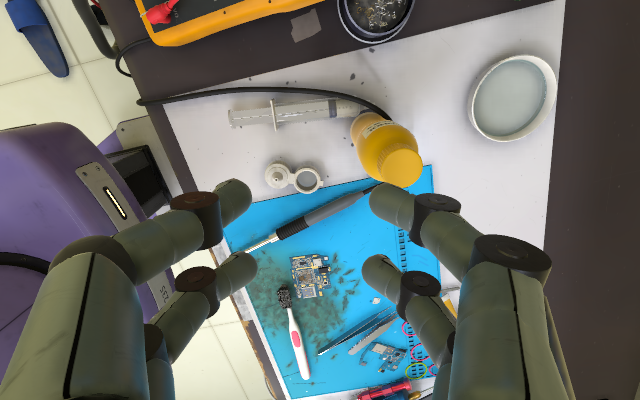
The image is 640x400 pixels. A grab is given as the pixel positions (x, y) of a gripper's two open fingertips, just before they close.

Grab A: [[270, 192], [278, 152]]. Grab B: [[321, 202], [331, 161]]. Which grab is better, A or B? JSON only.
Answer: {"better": "A", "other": "slips"}

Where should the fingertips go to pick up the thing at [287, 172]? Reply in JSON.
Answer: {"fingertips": [[290, 196], [298, 154]]}

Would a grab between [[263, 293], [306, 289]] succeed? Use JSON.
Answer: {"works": true}

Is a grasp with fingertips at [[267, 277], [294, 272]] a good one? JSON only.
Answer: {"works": false, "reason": "misses"}

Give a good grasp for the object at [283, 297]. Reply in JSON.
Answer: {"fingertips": [[272, 295], [299, 292]]}

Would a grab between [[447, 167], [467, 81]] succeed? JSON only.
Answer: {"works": false, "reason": "finger_hits_object"}

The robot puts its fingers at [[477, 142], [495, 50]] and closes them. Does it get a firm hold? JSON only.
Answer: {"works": true}

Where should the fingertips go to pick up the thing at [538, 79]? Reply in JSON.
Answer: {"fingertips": [[489, 142], [520, 51]]}

